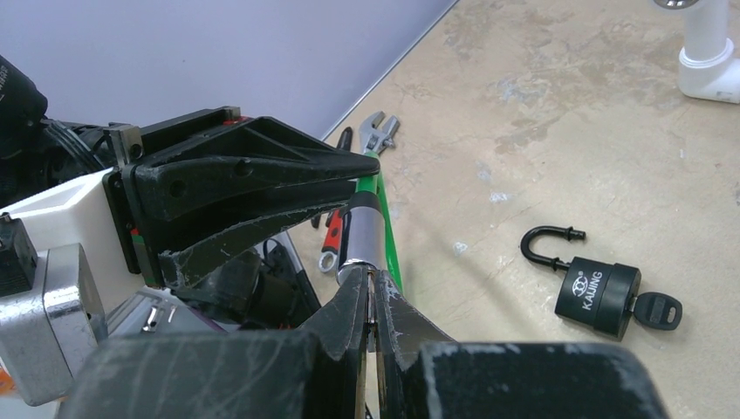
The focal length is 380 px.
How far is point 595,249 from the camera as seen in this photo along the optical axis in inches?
13.01

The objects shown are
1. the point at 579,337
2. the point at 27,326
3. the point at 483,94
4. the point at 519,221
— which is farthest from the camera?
the point at 483,94

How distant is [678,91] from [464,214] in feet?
0.750

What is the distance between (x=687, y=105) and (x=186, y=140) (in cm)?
41.1

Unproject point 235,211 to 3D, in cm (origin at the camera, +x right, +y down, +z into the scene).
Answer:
(-7.3, -0.2, 19.5)

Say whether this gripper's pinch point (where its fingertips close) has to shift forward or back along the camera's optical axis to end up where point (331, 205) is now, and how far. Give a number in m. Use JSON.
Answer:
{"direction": "forward", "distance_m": 0.065}

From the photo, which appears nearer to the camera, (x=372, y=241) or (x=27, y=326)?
(x=27, y=326)

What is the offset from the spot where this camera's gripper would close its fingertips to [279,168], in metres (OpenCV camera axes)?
(-0.047, -0.050, 0.043)

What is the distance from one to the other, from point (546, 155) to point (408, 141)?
191 mm

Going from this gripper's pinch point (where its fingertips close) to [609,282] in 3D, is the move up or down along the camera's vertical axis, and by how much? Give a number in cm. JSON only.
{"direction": "down", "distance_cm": 2.6}

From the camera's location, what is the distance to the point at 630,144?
1.157 ft

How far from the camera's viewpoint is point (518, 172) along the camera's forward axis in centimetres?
40.8

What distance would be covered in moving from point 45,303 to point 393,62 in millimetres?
639

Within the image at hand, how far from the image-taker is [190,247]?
172mm

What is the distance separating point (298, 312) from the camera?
1.602 ft

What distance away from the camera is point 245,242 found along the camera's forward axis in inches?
7.73

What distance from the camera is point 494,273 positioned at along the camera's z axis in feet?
1.225

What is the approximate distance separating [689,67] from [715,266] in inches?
6.38

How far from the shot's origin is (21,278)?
0.374 feet

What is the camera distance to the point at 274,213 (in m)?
0.200

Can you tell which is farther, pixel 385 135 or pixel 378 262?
pixel 385 135

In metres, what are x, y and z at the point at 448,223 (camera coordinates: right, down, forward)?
(0.082, 0.009, 0.431)

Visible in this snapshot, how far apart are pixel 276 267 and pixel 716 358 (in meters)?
0.479

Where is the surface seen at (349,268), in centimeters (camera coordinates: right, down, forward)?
(-1.1, 2.2, 15.5)

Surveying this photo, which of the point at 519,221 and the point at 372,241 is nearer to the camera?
the point at 372,241

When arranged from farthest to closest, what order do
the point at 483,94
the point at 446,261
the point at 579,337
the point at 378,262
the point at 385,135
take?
1. the point at 385,135
2. the point at 483,94
3. the point at 446,261
4. the point at 579,337
5. the point at 378,262

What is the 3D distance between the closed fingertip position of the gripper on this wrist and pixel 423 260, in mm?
286
